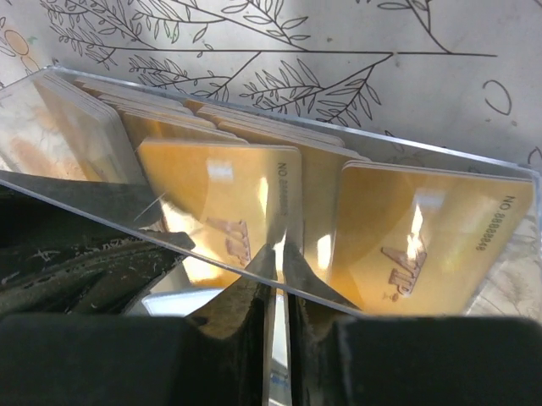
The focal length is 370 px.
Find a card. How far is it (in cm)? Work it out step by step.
Pixel: (426, 224)
Edges: (335, 233), (500, 253)
Apparent size = sqrt((500 - 335)**2 + (253 - 233)**2) = 166 px
Physical size ~ 5.5 cm
Depth = focal length * physical size / apparent size = 370 * 5.5 / 166 = 12.3 cm
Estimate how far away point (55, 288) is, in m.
0.104
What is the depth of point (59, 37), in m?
0.145
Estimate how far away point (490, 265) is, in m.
0.124
